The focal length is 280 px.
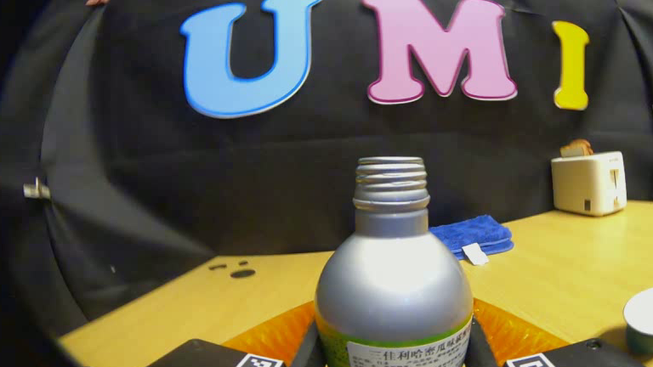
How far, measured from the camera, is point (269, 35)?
0.49 meters

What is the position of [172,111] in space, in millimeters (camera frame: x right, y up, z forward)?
(-369, 175, 538)

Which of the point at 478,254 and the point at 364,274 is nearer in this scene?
the point at 364,274

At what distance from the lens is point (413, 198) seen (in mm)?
90

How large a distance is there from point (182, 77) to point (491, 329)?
0.69m

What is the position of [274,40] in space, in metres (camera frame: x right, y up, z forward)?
(-0.129, 0.334, 0.496)

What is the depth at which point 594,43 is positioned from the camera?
0.36 m

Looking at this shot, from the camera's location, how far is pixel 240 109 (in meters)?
0.52

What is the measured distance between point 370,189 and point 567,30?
817 mm

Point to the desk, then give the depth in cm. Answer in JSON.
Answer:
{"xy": [583, 262], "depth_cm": 24.7}

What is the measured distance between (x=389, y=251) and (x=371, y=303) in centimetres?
2.1

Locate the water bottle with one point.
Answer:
(392,306)

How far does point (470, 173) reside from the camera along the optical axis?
53.6 centimetres

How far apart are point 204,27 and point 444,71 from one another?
22.35 inches

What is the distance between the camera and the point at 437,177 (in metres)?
0.54

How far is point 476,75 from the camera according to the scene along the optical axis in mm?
481

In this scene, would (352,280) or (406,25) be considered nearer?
(352,280)

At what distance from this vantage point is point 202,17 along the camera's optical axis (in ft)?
1.62
